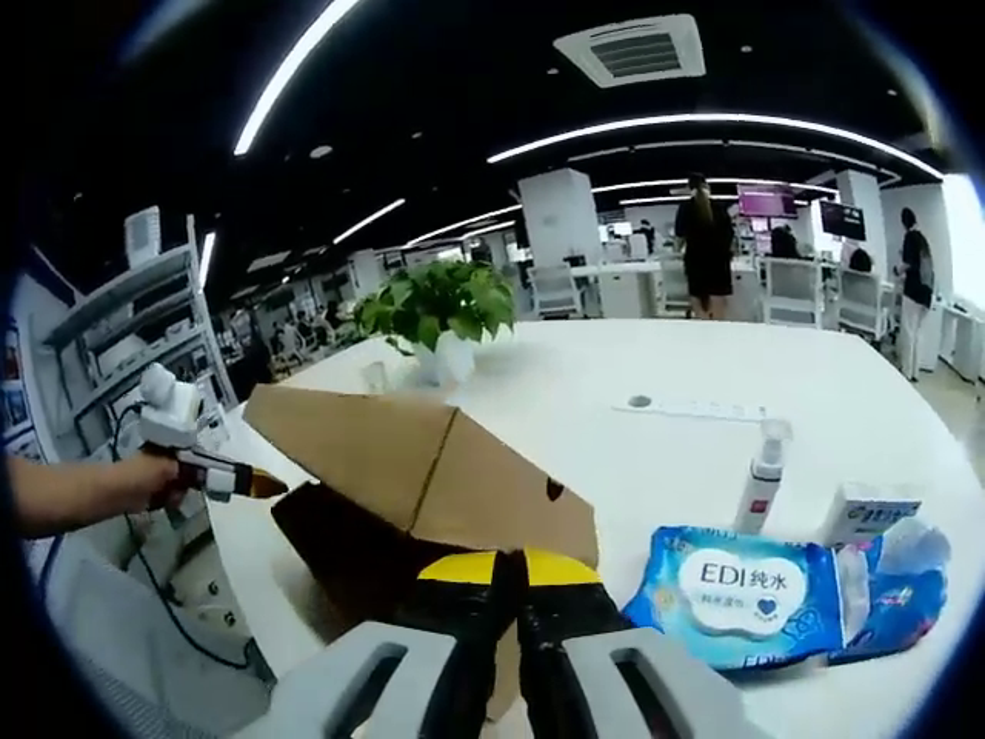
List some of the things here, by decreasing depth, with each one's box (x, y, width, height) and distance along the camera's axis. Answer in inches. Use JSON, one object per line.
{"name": "white office chair", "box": [528, 265, 55, 54], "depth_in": 128.5}
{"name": "white office chair", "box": [657, 256, 34, 61], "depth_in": 108.3}
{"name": "green potted plant", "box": [354, 260, 162, 123], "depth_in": 25.9}
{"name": "white power strip", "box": [613, 394, 155, 29], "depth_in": 19.9}
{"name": "white pump bottle", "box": [733, 419, 58, 115], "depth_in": 7.6}

